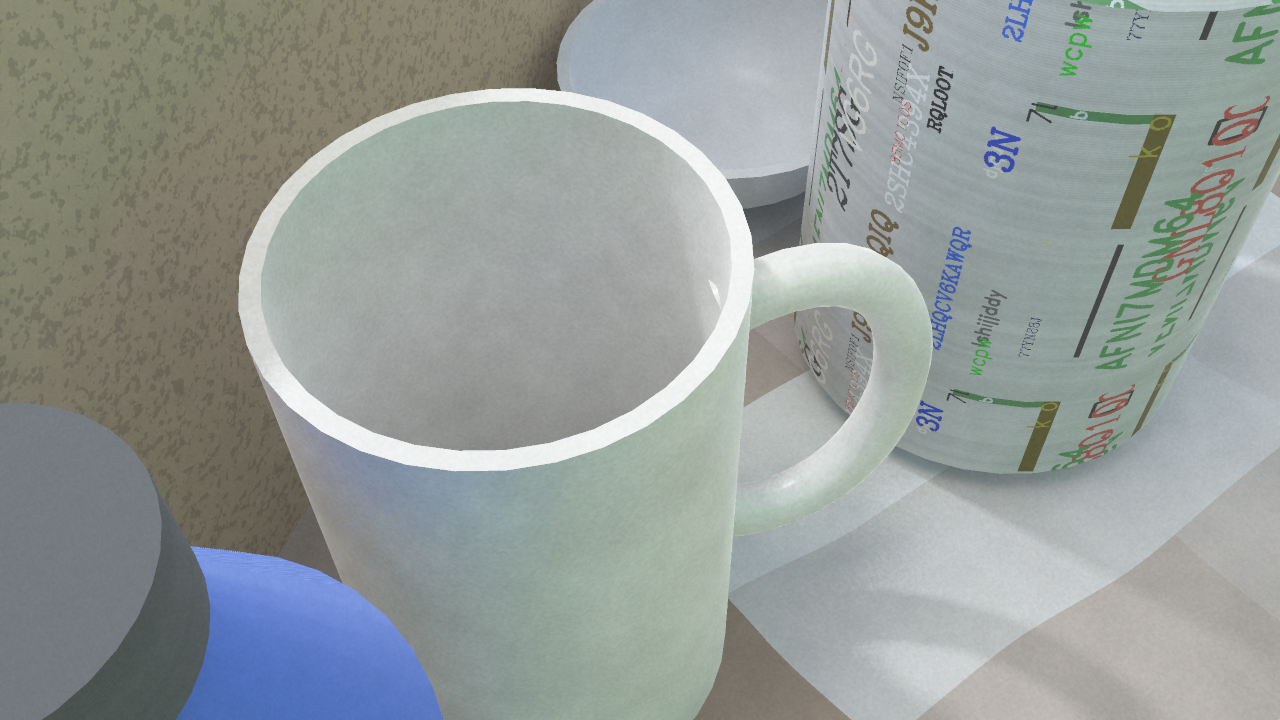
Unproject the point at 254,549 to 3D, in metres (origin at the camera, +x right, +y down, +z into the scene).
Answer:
(-0.079, 0.039, 0.267)

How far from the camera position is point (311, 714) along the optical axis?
0.387ft

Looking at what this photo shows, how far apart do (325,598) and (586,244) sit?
10.1 centimetres

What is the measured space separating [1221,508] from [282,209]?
207mm

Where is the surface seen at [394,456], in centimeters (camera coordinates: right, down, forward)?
(-3.0, 1.2, 16.0)

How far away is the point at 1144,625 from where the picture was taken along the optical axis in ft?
0.87

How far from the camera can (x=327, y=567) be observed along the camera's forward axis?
0.28 m

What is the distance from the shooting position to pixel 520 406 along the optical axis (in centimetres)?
26.2

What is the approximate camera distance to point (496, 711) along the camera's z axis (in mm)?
216

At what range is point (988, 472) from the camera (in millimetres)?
287

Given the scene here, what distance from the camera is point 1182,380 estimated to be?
0.991 ft

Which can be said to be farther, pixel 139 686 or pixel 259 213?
pixel 259 213

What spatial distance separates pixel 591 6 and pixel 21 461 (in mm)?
266

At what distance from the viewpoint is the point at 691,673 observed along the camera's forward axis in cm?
23.5

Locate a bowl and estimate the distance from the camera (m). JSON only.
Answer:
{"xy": [710, 79], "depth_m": 0.363}

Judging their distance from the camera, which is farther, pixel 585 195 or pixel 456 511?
pixel 585 195

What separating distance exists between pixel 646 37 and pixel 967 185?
15.7cm

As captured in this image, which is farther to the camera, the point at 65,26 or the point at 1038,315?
the point at 1038,315
